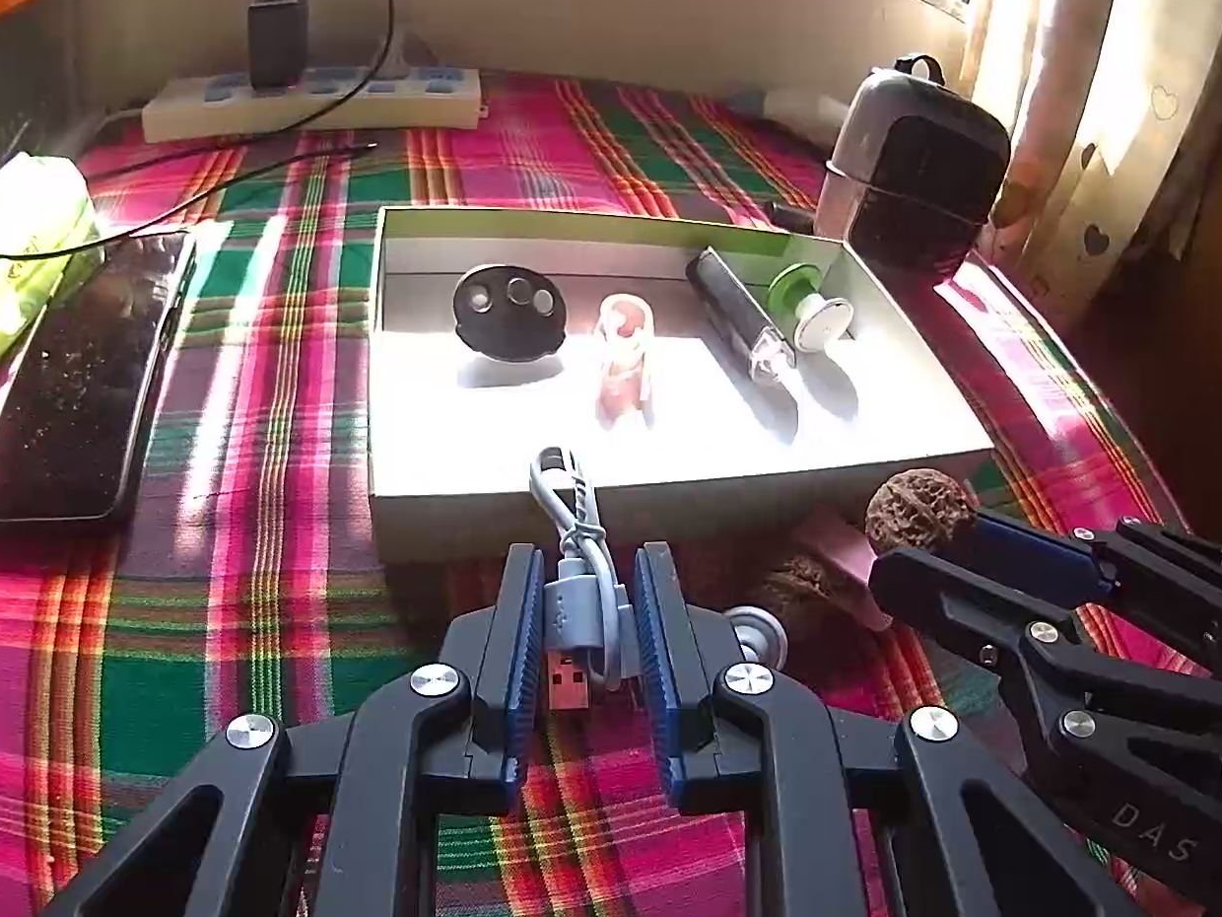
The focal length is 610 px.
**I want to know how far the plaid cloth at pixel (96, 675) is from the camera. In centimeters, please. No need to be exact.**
12 cm

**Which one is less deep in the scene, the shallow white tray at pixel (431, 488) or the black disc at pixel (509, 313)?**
the shallow white tray

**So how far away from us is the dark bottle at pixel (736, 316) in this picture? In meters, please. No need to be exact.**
0.26 m

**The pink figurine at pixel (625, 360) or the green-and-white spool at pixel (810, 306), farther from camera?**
the green-and-white spool

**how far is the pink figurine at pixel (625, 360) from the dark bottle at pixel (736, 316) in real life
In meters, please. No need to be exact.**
0.06 m

